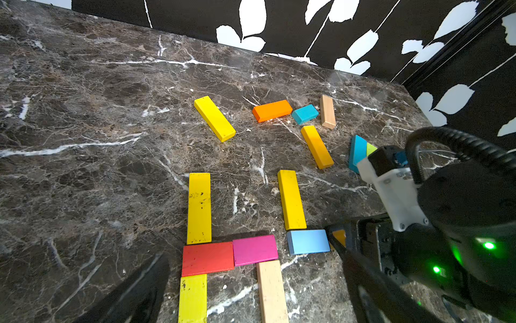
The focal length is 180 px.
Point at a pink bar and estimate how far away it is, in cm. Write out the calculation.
Pixel: (257, 249)
Endpoints: (233, 253), (276, 247)
Size in pixels = √((276 - 233)² + (253 - 247)²) = 43 px
True size ≈ 5.9 cm
Depth = focal length × true size / size in pixels = 180 × 5.9 / 43 = 24.7 cm
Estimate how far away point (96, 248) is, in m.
0.202
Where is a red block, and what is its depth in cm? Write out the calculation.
Pixel: (207, 258)
Endpoints: (183, 261), (233, 256)
Size in pixels = √((233 - 183)² + (261 - 256)²) = 50 px
True size ≈ 5.8 cm
Depth = focal length × true size / size in pixels = 180 × 5.8 / 50 = 20.9 cm
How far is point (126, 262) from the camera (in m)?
0.205
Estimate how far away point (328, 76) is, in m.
0.550
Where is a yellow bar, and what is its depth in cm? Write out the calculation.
Pixel: (224, 131)
Endpoints: (199, 98), (229, 138)
Size in pixels = √((229 - 199)² + (138 - 98)²) = 50 px
True size ≈ 9.3 cm
Depth = focal length × true size / size in pixels = 180 × 9.3 / 50 = 33.5 cm
